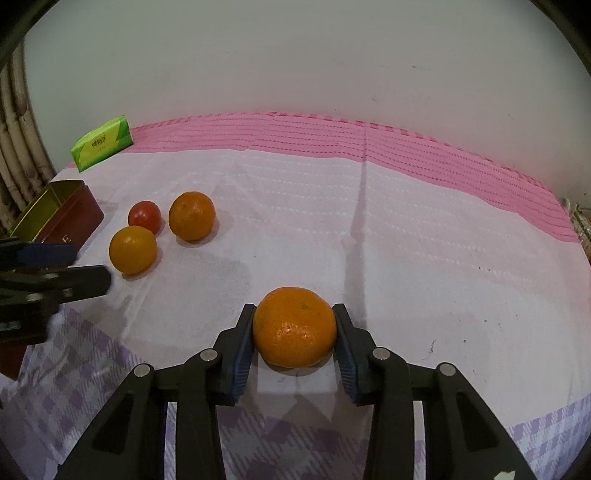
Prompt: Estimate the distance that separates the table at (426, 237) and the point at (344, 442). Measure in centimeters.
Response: 15.5 cm.

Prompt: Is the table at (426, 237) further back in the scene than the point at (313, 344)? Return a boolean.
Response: True

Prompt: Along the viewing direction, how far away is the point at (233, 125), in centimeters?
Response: 33.2 cm.

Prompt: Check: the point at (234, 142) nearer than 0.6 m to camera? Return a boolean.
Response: True

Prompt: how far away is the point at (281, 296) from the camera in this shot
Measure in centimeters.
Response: 10.2 cm.

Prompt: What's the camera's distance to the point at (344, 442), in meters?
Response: 0.075 m.

